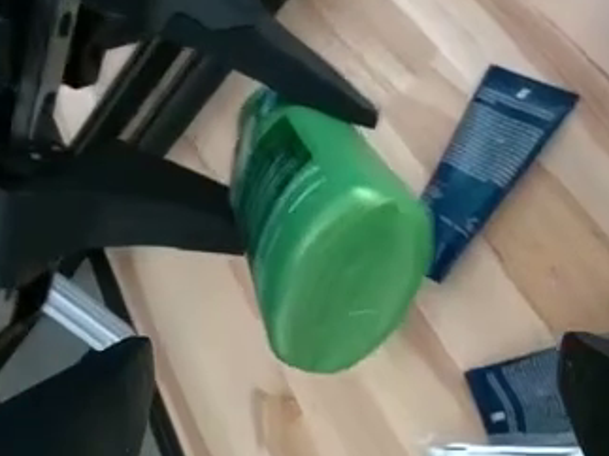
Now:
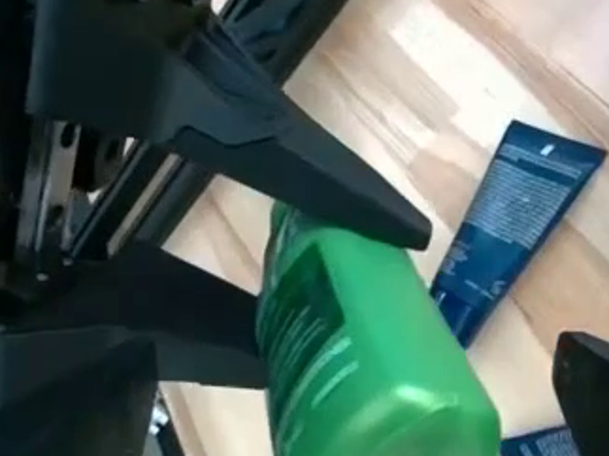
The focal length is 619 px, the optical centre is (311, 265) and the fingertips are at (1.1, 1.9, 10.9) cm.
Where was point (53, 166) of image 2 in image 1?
[50, 54]
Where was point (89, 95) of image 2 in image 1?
out of view
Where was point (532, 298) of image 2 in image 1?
[505, 239]
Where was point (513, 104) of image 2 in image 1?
[492, 49]
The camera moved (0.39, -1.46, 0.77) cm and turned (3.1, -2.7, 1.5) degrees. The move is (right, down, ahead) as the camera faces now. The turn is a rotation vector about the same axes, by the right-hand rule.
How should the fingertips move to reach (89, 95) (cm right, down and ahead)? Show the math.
Match in image 1: out of view, so can't triangulate
Depth by eye: about 10.7 cm
Right of the camera = (x - centre x) * depth / focal length = (89 - 311) * 10.7 / 619 = -3.8 cm
Down from the camera = (y - centre y) * depth / focal length = (95 - 265) * 10.7 / 619 = -2.9 cm
Offset = (right, down, depth) - fingertips = (-3.8, -2.9, 10.7) - (1.1, 1.9, 10.9) = (-4.9, -4.8, -0.2) cm
Between the fingers? no
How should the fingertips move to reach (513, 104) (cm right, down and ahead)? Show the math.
Match in image 1: (492, 49)
Lens distortion: small
Corrected for the turn = (492, 49) rotated by (-3.1, 2.7, -1.5) degrees = (515, 78)
Parallax in y = 78 - 104 = -26 px
Pixels from centre = 78 - 265 = -187 px
Depth = (focal length * move down - pixels from centre * move ahead) / parallax = (619 * (-1.46) - (-187) * 0.77) / (-26) = (-903.74 - (-143.99)) / (-26) = -759.75 / (-26) = 29.2 cm
Right of the camera = (x - centre x) * depth / focal length = (513 - 311) * 29.2 / 619 = 9.5 cm
Down from the camera = (y - centre y) * depth / focal length = (104 - 265) * 29.2 / 619 = -7.6 cm
Offset = (right, down, depth) - fingertips = (9.5, -7.6, 29.2) - (1.1, 1.9, 10.9) = (8.4, -9.5, 18.3) cm
Between the fingers? no
